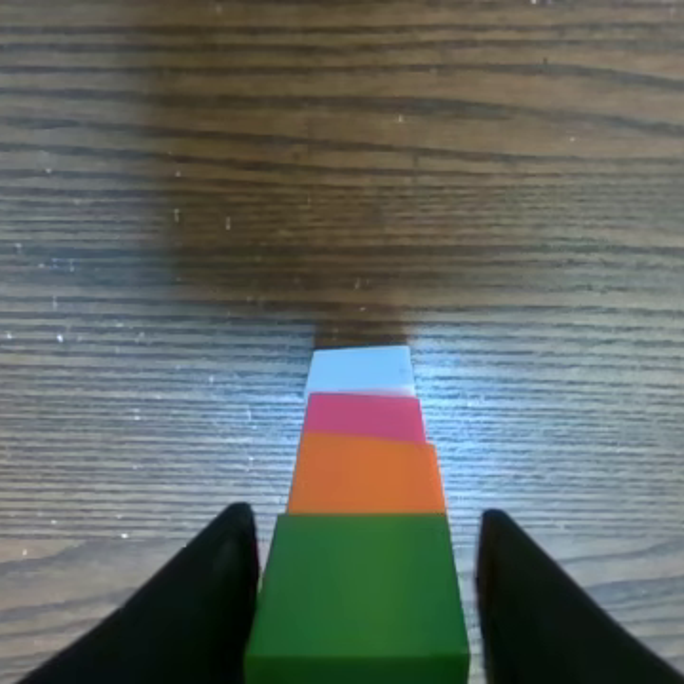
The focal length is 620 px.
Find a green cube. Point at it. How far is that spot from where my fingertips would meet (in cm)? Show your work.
Where the fingertips would meet: pixel (367, 539), depth ~ 9.9 cm
Green cube: pixel (358, 616), depth ~ 7.3 cm
Ahead = object depth - fingertip depth = 7.3 - 9.9 = -2.6 cm
Right of the fingertips ~ -0.1 cm
Down from the fingertips ~ 0.1 cm
Distance = sqrt(ahead**2 + right**2 + down**2) = sqrt((-2.6)**2 + (-0.1)**2 + 0.1**2) = 2.6 cm
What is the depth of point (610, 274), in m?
0.16
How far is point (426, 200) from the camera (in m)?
0.15
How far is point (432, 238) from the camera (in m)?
0.16
